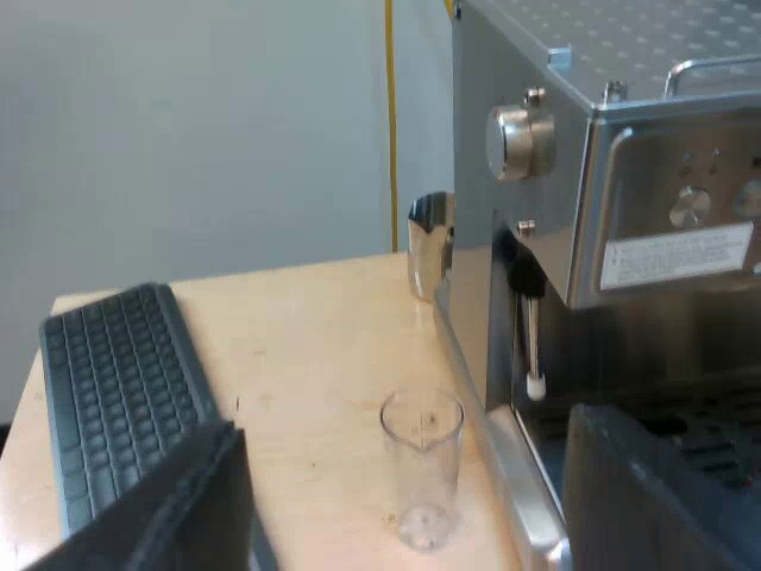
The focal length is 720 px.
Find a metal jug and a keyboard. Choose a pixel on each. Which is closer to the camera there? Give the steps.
Metal jug: at (428, 243), depth ≈ 70.0 cm
Keyboard: at (119, 386), depth ≈ 63.3 cm
Compare the depths: 63.3 < 70.0
Closer to the camera: keyboard
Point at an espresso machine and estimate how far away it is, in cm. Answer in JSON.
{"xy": [618, 155], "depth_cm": 29.2}
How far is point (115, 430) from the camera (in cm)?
59.0
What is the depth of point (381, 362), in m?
0.661
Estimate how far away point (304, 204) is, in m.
1.094
